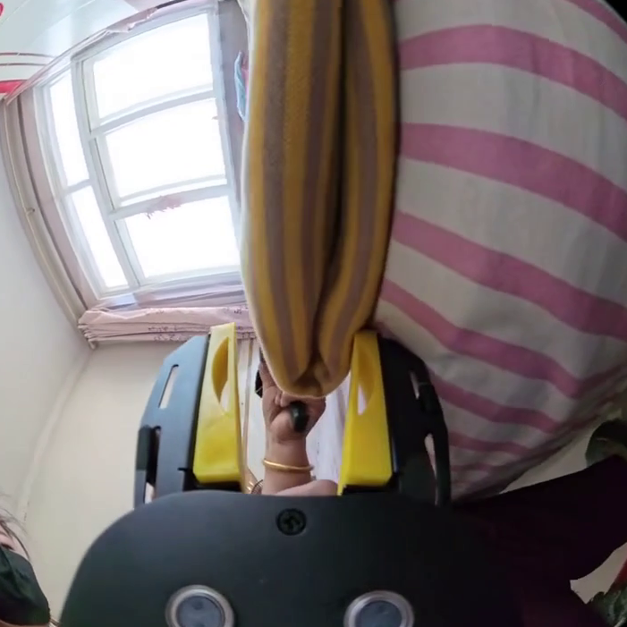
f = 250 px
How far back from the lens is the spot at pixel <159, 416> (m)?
0.067 m
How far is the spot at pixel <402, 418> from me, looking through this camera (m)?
0.075 m
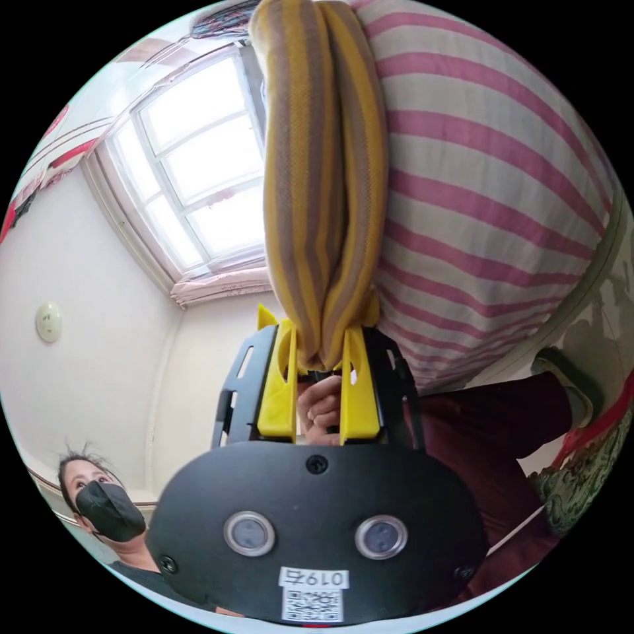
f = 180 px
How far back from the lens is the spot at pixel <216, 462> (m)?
0.042 m
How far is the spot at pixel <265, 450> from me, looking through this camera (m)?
0.047 m
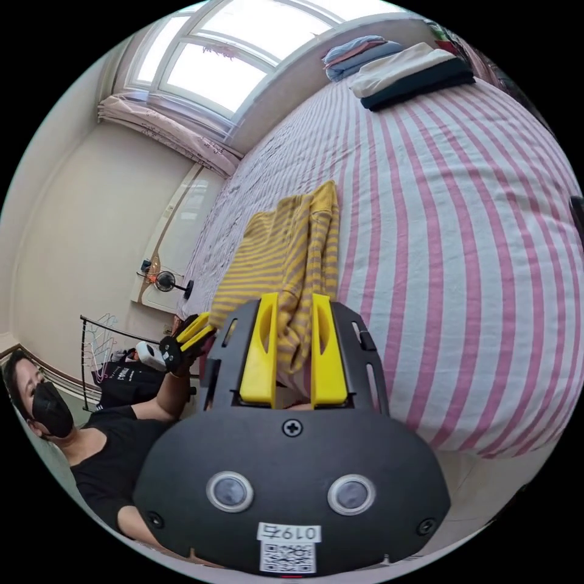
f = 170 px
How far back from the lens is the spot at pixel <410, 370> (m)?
0.160 m
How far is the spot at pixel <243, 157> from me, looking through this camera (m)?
2.257 m
